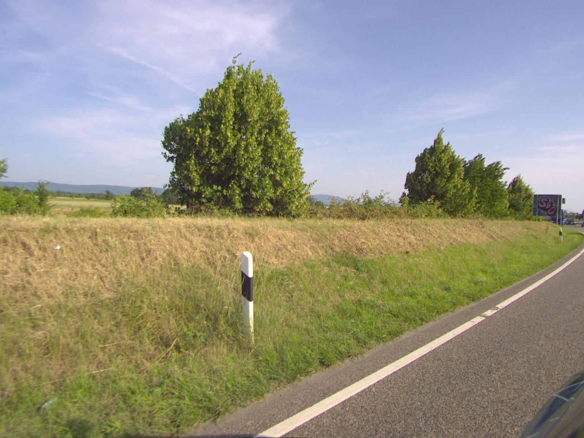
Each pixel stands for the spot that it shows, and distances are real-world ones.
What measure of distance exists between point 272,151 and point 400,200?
348 inches

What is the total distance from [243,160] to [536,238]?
15.8m

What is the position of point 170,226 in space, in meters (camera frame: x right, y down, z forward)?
(-1.80, 0.10, 5.28)

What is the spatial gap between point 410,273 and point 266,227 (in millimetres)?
3218

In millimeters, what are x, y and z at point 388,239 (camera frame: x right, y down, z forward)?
(2254, 463, 8687)

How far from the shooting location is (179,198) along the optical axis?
34.7 feet

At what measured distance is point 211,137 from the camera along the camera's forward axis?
9.09m

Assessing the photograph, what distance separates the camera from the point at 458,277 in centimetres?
808

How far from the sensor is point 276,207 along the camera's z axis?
10.2 meters

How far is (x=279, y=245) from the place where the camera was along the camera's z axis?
239 inches

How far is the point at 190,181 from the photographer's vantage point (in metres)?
9.31

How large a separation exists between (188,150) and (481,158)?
27648 millimetres

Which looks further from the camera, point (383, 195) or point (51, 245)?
point (383, 195)

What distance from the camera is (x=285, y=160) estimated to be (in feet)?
31.4

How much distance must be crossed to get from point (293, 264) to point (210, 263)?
1418mm

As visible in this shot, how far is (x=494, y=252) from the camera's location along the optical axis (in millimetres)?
12145

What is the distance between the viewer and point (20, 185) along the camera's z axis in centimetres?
2972

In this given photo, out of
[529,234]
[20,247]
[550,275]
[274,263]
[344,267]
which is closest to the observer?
[20,247]

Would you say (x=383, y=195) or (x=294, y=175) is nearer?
(x=294, y=175)

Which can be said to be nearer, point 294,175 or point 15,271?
point 15,271

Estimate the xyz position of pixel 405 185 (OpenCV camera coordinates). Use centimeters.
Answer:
(681, -193, 2227)

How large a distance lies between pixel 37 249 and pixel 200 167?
18.6 feet

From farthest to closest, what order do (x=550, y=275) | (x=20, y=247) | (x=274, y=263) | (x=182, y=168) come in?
(x=550, y=275), (x=182, y=168), (x=274, y=263), (x=20, y=247)
